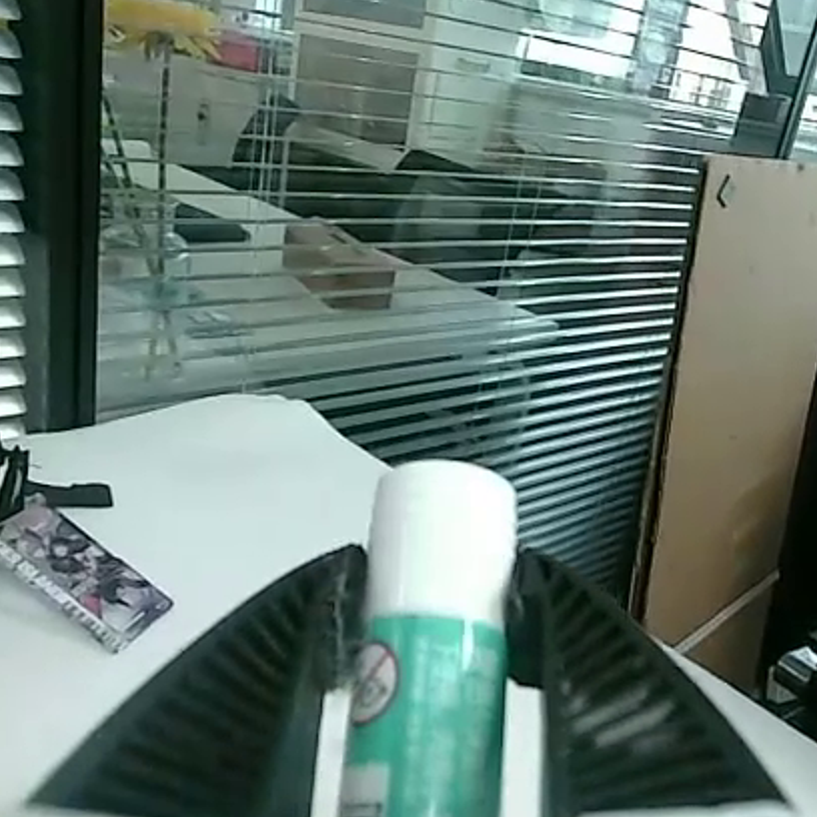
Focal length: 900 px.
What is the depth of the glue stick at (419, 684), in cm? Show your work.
Real size ≈ 2.0 cm
Edge pixels: (359, 681), (505, 689)
Size in the image = √((505 − 359)² + (689 − 681)²) = 146 px
Distance from the camera = focal length × real size / size in the image = 900 × 2.0 / 146 = 12.3 cm
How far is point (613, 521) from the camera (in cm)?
120.7
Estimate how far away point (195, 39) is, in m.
0.638
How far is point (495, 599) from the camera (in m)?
0.127
